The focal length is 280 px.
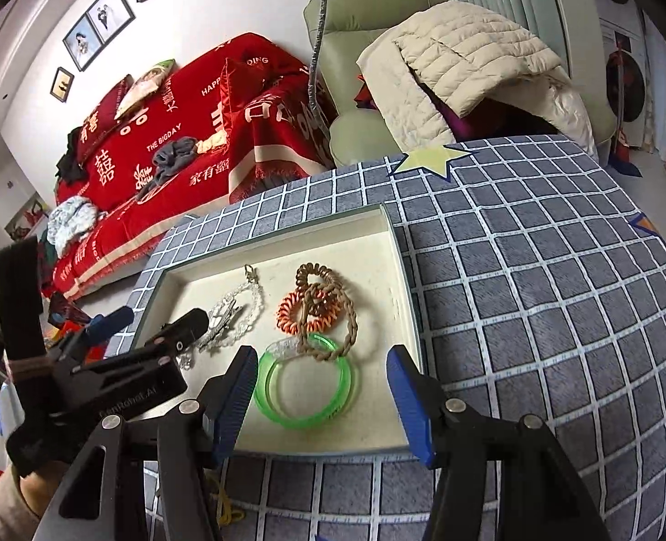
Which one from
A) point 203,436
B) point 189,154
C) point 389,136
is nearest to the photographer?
point 203,436

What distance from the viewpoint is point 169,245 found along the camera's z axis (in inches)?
17.58

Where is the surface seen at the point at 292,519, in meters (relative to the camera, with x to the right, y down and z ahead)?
(-0.025, 0.166, 0.131)

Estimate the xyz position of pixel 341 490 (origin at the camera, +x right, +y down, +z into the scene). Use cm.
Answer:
(0.8, 14.1, 14.0)

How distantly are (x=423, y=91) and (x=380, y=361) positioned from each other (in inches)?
22.03

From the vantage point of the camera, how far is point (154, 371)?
4.35 inches

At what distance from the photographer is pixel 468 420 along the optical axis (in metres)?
0.069

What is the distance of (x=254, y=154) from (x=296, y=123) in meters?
0.174

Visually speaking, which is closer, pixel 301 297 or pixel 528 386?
pixel 528 386

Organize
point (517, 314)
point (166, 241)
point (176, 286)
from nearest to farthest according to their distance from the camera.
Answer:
point (517, 314) < point (176, 286) < point (166, 241)

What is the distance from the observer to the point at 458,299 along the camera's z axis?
0.207m

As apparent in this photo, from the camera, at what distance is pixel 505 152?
315 mm

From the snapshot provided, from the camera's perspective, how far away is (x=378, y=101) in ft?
1.971

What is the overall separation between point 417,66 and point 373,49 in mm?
232

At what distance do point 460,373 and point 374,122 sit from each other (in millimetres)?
636

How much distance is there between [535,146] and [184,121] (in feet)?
5.418

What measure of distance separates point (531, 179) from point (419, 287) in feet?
0.711

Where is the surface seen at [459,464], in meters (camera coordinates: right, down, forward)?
(0.033, 0.049, 0.054)

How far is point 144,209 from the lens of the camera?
109.2 centimetres

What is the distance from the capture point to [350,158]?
1.936 ft

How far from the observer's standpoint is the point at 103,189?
1.531 metres

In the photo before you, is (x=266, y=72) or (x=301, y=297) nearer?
(x=301, y=297)

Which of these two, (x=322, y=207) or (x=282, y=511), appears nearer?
(x=282, y=511)
